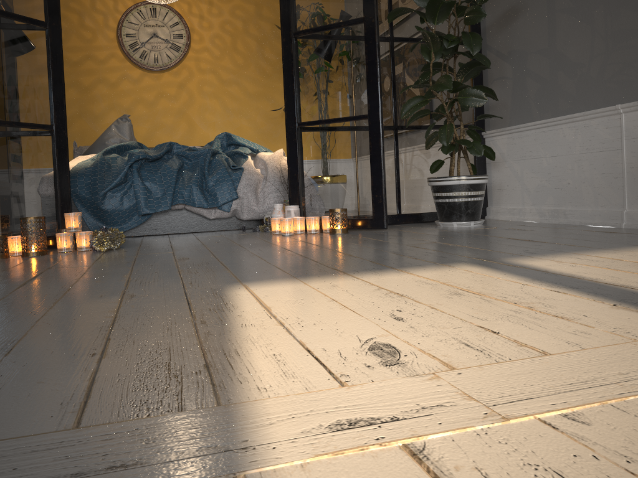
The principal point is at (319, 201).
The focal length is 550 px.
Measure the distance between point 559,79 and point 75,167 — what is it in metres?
3.03

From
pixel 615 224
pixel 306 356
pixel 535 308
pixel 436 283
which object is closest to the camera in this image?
pixel 306 356

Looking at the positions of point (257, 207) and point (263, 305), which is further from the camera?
point (257, 207)

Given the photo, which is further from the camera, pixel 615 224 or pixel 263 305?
pixel 615 224

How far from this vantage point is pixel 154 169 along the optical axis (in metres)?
3.67

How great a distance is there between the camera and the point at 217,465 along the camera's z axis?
20.1 inches

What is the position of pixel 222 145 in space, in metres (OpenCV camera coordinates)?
(-0.76, -0.44, 4.30)

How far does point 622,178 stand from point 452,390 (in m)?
2.45

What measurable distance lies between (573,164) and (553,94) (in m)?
0.43

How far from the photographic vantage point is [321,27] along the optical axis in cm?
328

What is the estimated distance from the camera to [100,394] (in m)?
0.72

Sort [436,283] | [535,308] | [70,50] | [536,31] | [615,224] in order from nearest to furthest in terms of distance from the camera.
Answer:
[535,308] → [436,283] → [615,224] → [536,31] → [70,50]

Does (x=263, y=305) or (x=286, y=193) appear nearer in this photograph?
(x=263, y=305)

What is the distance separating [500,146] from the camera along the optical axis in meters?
3.64

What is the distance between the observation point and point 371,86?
314 centimetres

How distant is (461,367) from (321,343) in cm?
24

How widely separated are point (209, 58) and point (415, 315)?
5.31m

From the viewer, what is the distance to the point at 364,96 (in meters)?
3.17

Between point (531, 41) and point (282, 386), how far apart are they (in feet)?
10.3

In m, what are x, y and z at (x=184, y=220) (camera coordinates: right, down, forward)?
(-0.91, 0.13, 3.73)

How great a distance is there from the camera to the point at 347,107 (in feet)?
10.6

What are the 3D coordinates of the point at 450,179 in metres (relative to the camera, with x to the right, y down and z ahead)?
(0.76, -0.13, 3.16)

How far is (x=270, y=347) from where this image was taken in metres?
0.89
